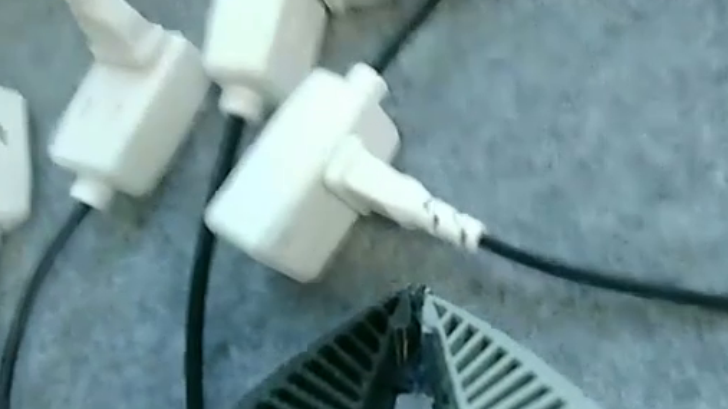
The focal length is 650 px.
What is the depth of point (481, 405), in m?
0.097
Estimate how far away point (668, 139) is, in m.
0.176
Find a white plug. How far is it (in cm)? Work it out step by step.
Position in the image: (404, 197)
Edge pixels: (335, 156), (462, 247)
Span in the image = √((462 - 335)² + (247 - 156)²) = 156 px
Real span ≈ 4.4 cm
Distance = focal length × real span / span in the image = 650 × 4.4 / 156 = 18.3 cm
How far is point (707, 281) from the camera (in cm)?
15.7
